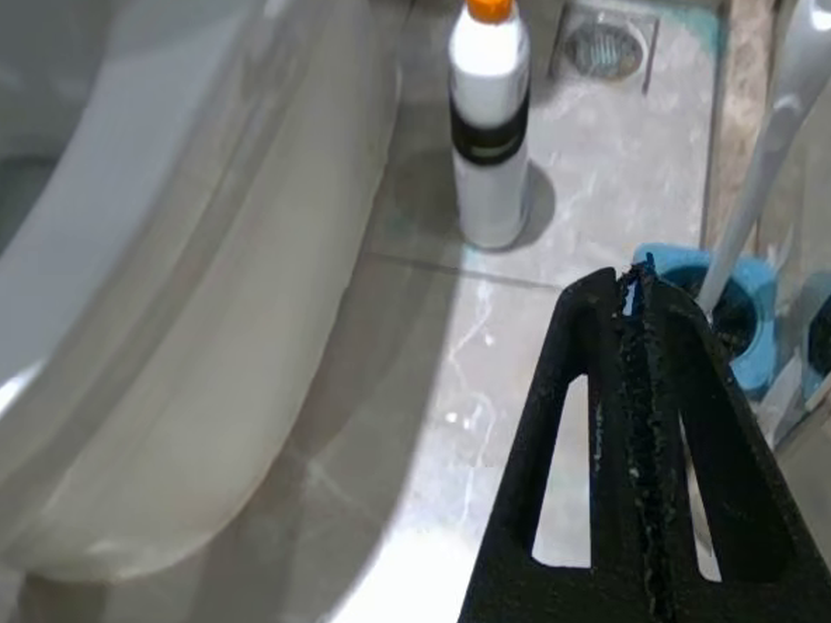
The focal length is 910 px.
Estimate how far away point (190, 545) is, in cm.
68.4
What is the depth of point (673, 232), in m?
0.846
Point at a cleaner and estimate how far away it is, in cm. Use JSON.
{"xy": [492, 107], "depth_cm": 65.5}
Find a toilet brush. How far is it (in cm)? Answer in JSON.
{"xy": [793, 107], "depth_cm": 42.7}
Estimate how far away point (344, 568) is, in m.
0.704
